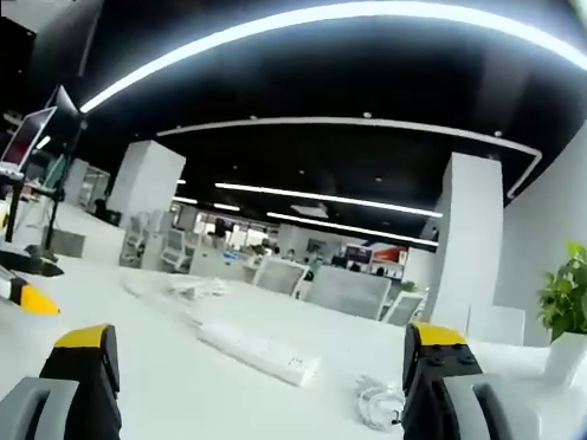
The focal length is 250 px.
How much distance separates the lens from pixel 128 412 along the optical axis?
5.38 inches

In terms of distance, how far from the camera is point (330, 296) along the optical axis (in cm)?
131.7

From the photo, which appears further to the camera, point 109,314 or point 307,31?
point 307,31

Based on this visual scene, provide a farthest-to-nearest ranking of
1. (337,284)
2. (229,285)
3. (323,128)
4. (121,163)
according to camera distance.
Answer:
(121,163), (323,128), (337,284), (229,285)

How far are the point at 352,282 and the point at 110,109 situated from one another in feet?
16.42

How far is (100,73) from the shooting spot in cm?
244.3

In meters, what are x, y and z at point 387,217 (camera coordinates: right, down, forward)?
(2.018, -0.064, 5.099)

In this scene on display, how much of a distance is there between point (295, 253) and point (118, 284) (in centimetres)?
472.7

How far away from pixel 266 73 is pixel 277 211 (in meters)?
3.16

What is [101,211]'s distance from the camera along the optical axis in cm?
415.7

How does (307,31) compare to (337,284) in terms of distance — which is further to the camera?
(307,31)

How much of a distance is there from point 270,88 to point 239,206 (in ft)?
9.55

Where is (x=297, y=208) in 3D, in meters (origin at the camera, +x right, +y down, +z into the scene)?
(0.087, -0.233, 5.194)

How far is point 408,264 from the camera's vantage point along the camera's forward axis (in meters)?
4.76

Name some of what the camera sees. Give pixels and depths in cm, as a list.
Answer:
- desk (239, 422): 19.2 cm

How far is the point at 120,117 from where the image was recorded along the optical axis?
375.1cm

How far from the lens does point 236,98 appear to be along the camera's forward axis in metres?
3.05

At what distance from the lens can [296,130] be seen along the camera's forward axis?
3538 millimetres
